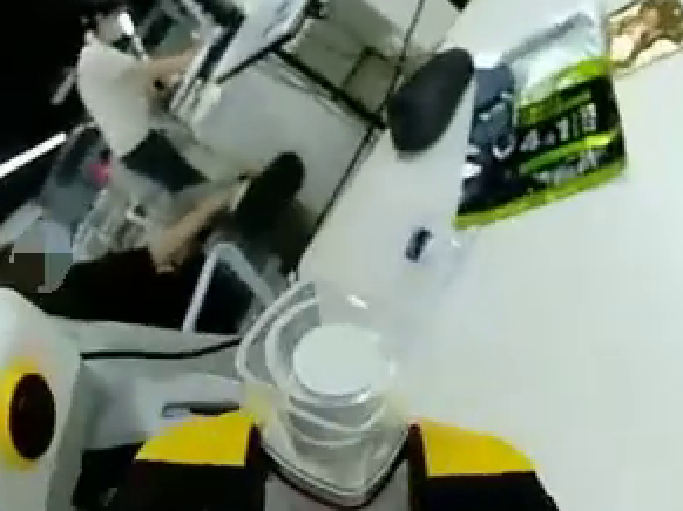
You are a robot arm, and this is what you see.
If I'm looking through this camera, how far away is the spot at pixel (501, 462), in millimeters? Estimated at 87 millimeters.
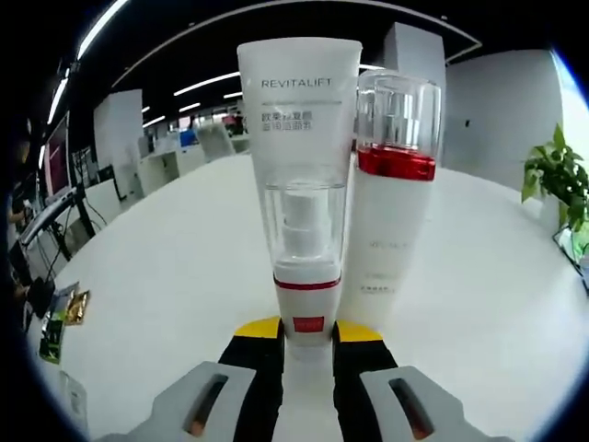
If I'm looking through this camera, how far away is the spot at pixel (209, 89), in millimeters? Estimated at 3535 millimeters.
